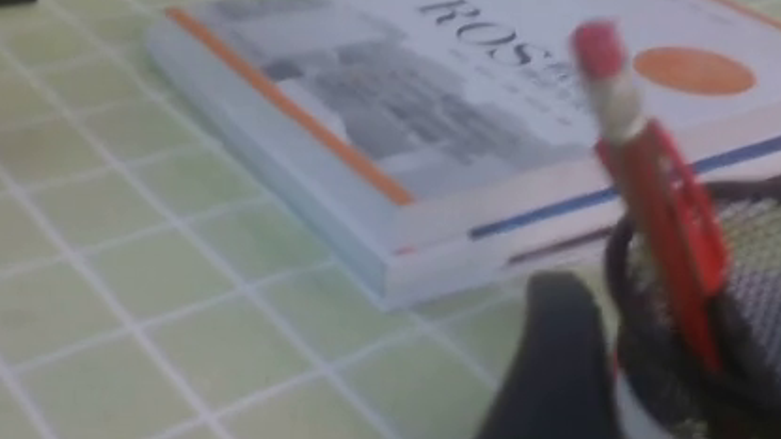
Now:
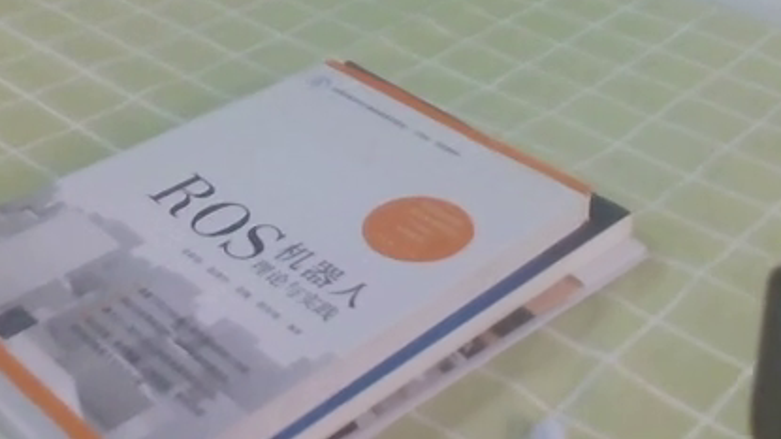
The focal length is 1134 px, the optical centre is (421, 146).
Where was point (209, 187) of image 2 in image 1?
[475, 10]
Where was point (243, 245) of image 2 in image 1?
[509, 56]
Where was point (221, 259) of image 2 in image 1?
[487, 61]
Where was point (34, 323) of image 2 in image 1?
[303, 75]
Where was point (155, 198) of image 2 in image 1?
[421, 9]
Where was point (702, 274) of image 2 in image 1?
out of view
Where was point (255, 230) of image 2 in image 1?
[521, 47]
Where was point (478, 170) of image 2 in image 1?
[758, 37]
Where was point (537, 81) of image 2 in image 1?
out of view
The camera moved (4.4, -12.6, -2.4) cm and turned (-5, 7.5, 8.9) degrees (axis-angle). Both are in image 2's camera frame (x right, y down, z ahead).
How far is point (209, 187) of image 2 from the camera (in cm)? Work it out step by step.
Match in image 1: (475, 10)
Lens distortion: small
Corrected for the turn = (475, 10) rotated by (5, -7.5, -8.9) degrees = (297, -87)
Shift in y = -87 - 187 = -274 px
Pixels from centre = -87 - 146 = -233 px
Depth = (focal length · move down - pixels from centre · move ahead) / shift = (1134 · (-12.6) - (-233) · (-2.4)) / (-274) = (-14288.4 - 559.2) / (-274) = -14847.6 / (-274) = 54.2 cm
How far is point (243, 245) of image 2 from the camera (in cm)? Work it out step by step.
Match in image 1: (509, 56)
Lens distortion: small
Corrected for the turn = (509, 56) rotated by (5, -7.5, -8.9) degrees = (338, -45)
Shift in y = -45 - 245 = -290 px
Pixels from centre = -45 - 146 = -191 px
Depth = (focal length · move down - pixels from centre · move ahead) / shift = (1134 · (-12.6) - (-191) · (-2.4)) / (-290) = (-14288.4 - 458.4) / (-290) = -14746.8 / (-290) = 50.9 cm
